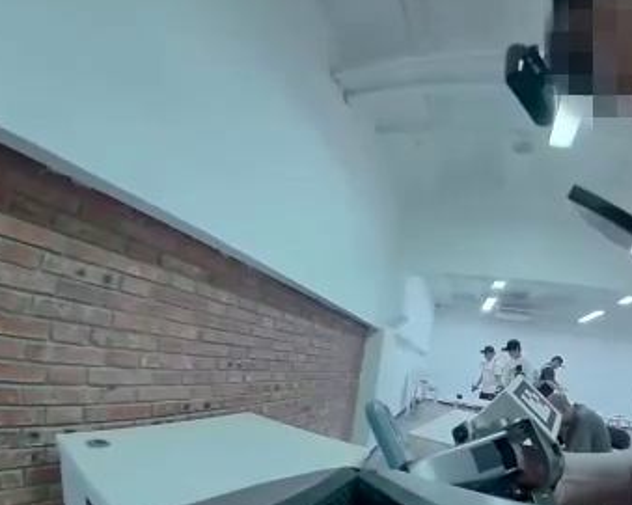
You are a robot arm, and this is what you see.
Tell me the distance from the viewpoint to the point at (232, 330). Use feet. Looks like 4.0 ft.
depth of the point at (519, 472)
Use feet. Maybe 0.5 ft.
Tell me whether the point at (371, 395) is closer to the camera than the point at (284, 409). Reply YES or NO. NO
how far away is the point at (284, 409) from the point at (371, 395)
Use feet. approx 4.7 ft
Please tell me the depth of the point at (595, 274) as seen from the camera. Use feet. Estimated at 6.7 ft.
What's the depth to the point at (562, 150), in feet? Close to 6.9 ft.
